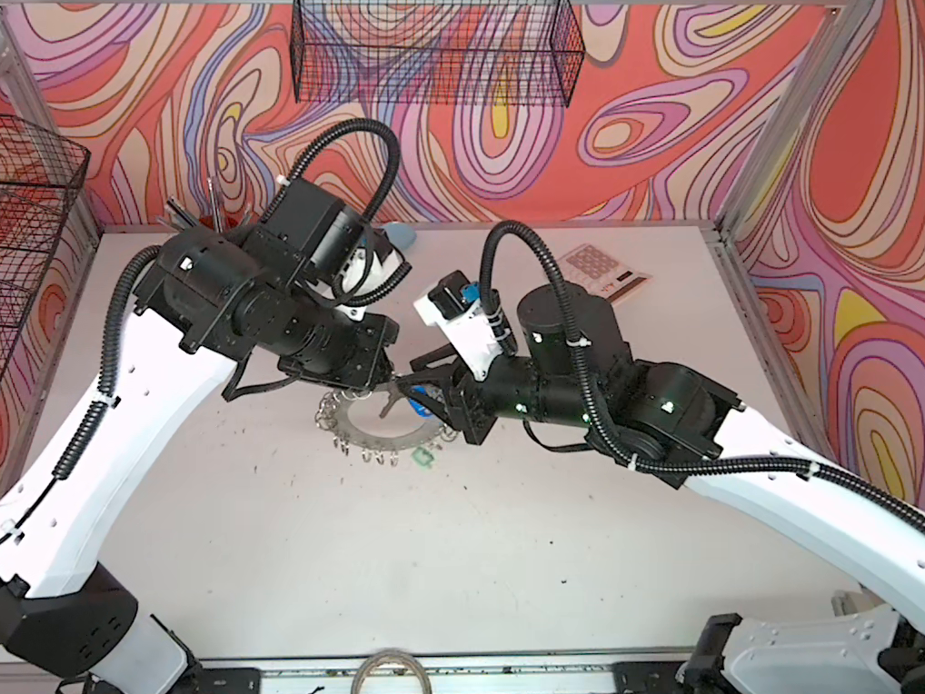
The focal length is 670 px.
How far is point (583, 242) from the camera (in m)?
1.22
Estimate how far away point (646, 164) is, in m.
1.20
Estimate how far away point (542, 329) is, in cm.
50.6
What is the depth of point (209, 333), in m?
0.41
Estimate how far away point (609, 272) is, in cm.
114.9
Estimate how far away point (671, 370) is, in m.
0.52
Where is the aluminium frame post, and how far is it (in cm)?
(41, 115), 105.8 cm
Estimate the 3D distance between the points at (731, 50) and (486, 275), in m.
0.76
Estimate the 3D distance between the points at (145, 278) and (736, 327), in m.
1.00
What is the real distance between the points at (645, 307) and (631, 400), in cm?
64.8
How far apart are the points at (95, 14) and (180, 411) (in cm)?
77.1
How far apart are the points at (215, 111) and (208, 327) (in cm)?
78.6
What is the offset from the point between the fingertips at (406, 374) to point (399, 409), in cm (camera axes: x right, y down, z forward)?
-0.7, 3.6, 0.4
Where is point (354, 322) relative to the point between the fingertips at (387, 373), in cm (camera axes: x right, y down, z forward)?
-2.8, -5.5, -8.2
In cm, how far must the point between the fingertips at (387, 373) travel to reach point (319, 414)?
10.4
